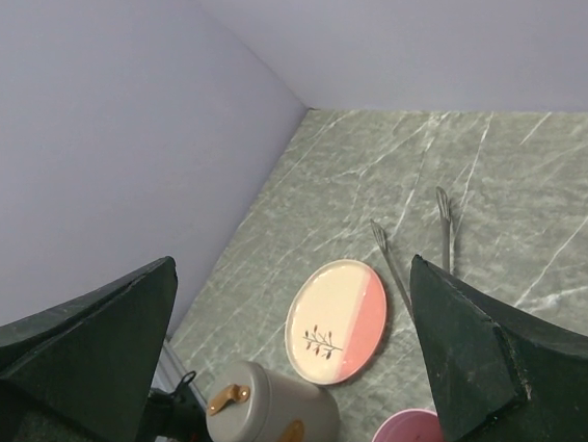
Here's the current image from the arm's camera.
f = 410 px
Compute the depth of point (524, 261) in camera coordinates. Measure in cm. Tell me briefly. Point (524, 261) is at a depth of 51.6 cm.
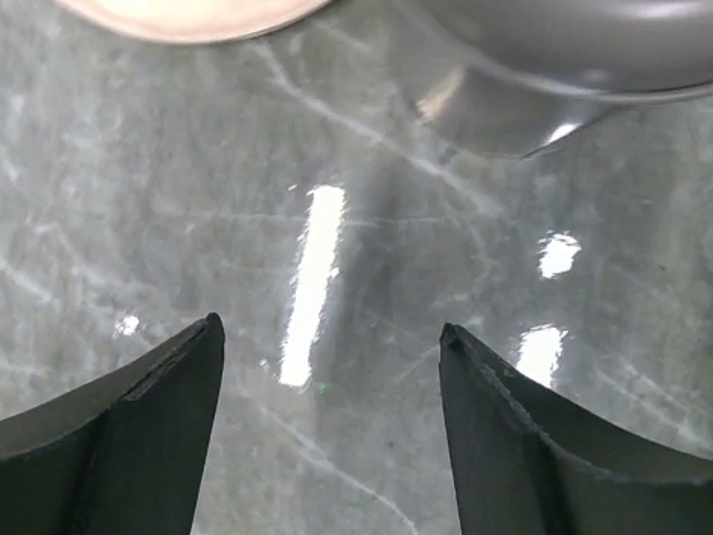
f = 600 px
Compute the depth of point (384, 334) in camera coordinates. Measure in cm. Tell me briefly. Point (384, 334) is at a depth of 25.7 cm.
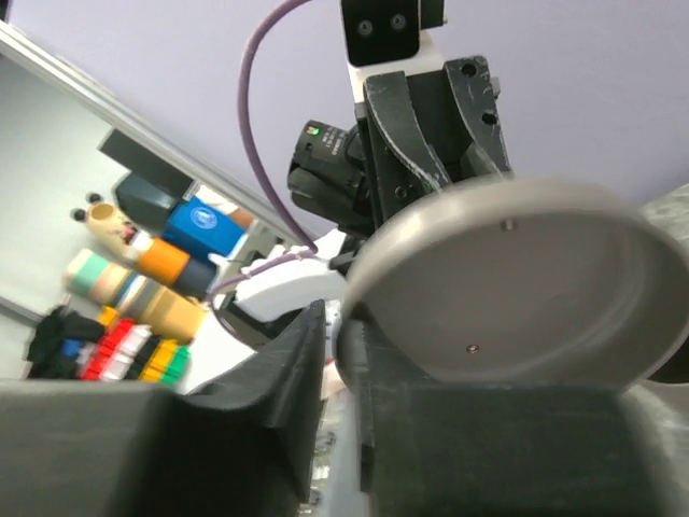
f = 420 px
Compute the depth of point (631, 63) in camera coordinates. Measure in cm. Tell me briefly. Point (631, 63) is at a depth of 50.9 cm.
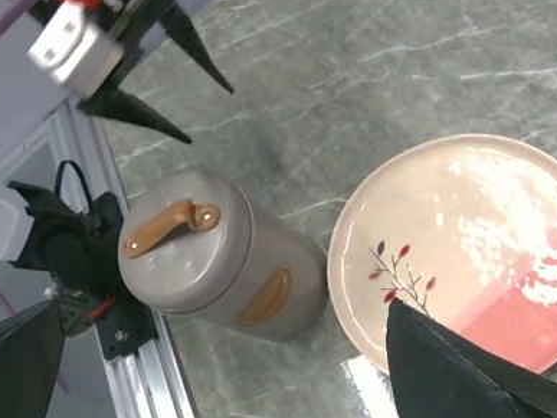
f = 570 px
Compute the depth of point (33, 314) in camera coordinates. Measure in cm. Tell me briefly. Point (33, 314) is at a depth of 12.8 cm.
